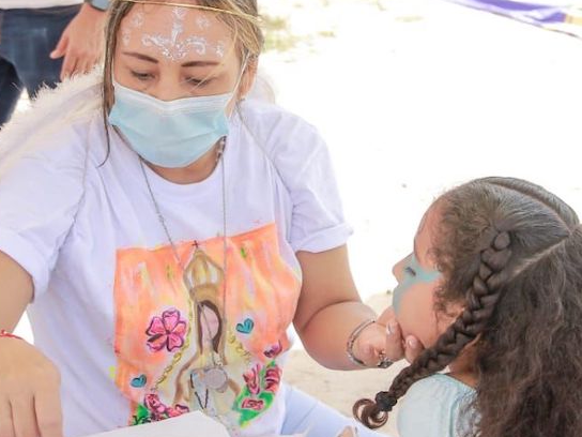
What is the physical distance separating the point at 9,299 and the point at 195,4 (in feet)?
1.86

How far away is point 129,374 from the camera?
173cm

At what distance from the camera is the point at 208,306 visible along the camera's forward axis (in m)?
1.76

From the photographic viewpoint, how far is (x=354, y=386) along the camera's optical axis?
323 centimetres

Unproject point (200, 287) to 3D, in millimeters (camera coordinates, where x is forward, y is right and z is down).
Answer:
(1761, -152, 116)

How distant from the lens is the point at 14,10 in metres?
2.87

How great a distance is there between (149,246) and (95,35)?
3.80 feet

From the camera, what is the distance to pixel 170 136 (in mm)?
1721

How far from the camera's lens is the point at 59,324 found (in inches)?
69.2

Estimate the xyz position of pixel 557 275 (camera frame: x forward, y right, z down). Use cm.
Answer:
(138, 34, 7)

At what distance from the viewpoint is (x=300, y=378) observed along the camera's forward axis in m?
3.26

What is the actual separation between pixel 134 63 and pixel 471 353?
2.37 feet

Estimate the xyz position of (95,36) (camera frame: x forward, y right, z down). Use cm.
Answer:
(274, -52, -48)

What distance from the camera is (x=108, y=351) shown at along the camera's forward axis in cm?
173

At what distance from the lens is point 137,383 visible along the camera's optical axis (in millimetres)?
1737

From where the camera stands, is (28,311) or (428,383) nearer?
(428,383)

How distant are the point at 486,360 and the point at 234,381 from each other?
1.76 ft

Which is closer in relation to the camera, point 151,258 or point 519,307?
point 519,307

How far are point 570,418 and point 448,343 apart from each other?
0.59ft

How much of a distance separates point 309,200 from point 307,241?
73 mm

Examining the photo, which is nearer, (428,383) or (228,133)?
(428,383)
